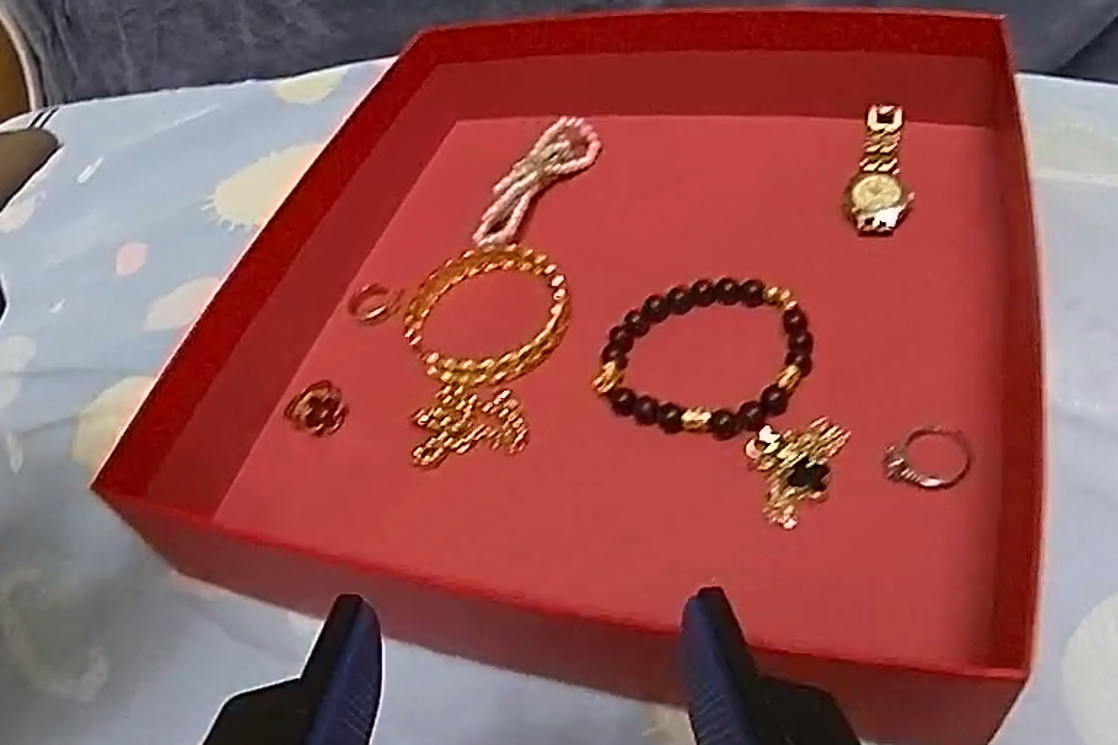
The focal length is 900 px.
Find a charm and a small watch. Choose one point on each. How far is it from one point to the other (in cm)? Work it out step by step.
Charm: pixel (456, 423), depth ≈ 27.9 cm
Small watch: pixel (876, 199), depth ≈ 28.0 cm
Gap in the image plane ≈ 15.8 cm
Depth gap = 28.0 - 27.9 = 0.1 cm
Distance = sqrt(gap in the image plane^2 + depth gap^2) = sqrt(15.8^2 + 0.1^2) = 15.8 cm
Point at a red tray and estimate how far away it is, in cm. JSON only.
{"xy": [562, 554], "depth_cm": 24.1}
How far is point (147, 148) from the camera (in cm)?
46.4
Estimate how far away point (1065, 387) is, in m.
0.226
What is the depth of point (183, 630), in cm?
25.4
